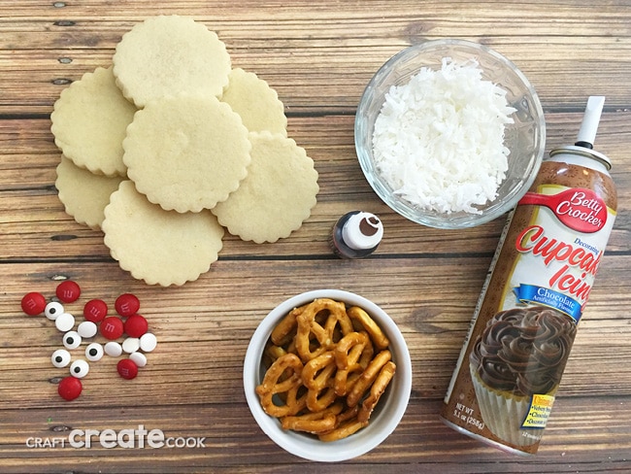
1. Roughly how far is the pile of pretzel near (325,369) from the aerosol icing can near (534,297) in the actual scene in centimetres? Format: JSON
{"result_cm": 11.3}
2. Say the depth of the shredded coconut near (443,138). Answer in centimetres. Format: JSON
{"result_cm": 46.9}
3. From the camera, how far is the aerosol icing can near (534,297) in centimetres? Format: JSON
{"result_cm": 46.1}
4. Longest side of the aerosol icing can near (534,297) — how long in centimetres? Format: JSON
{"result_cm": 18.5}
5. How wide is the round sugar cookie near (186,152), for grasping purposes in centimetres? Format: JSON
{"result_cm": 6.6}
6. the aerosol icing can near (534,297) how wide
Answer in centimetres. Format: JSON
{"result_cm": 5.2}
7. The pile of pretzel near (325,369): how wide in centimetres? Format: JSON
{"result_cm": 6.7}
